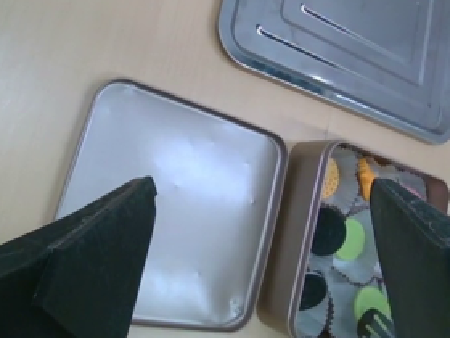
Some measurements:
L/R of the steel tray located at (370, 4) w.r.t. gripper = right
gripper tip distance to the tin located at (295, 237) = 268 millimeters
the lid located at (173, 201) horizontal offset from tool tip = 83 millimeters left
